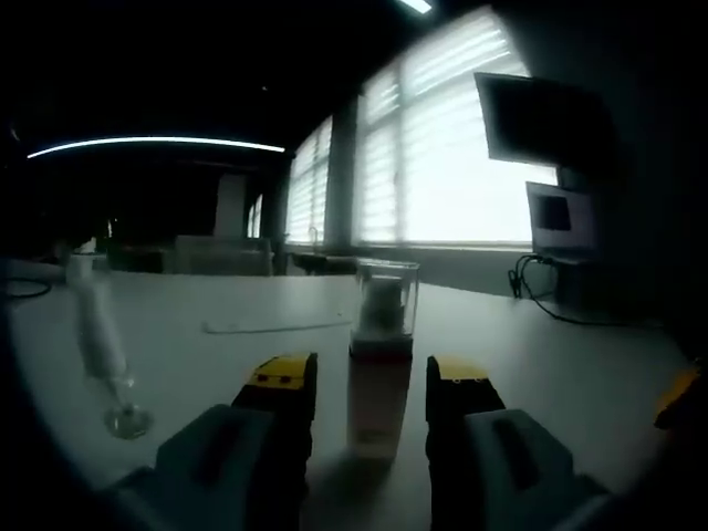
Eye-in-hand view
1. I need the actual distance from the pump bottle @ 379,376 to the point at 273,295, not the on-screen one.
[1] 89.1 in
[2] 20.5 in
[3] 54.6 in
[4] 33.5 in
[2] 20.5 in
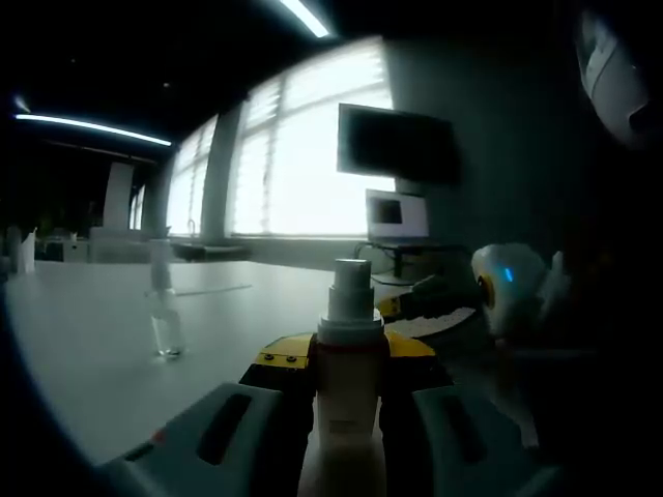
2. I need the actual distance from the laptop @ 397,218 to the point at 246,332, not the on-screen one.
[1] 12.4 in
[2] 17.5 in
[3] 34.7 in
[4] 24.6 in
[3] 34.7 in
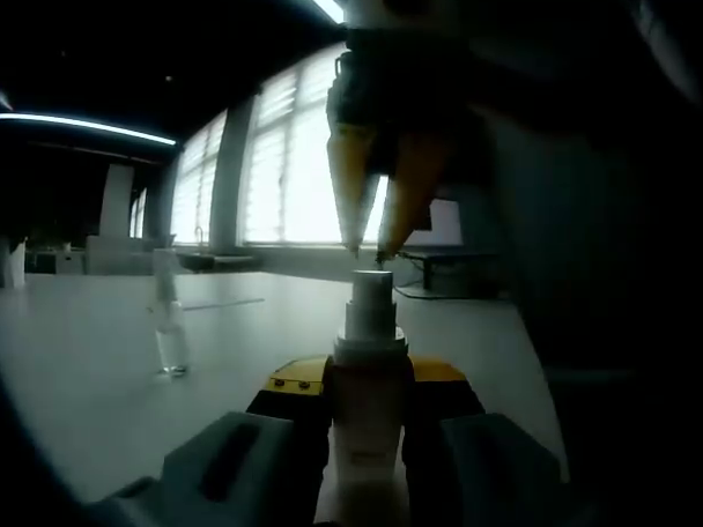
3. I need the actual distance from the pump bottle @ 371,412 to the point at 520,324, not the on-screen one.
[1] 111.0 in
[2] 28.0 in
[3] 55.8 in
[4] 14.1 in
[4] 14.1 in
